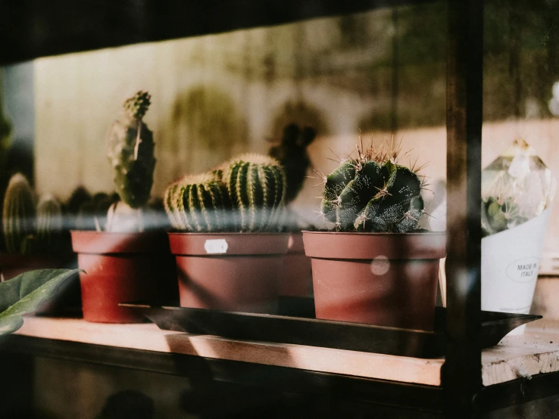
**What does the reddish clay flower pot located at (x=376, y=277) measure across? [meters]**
0.077 m

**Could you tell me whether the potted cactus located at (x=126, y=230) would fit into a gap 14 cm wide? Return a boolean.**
True

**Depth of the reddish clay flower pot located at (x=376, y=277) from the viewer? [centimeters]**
53.4 cm

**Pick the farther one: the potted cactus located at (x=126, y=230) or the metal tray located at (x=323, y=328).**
The potted cactus

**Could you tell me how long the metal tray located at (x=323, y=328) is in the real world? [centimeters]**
26.9 cm

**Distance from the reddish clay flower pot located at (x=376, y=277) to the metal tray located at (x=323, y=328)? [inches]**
1.9 in

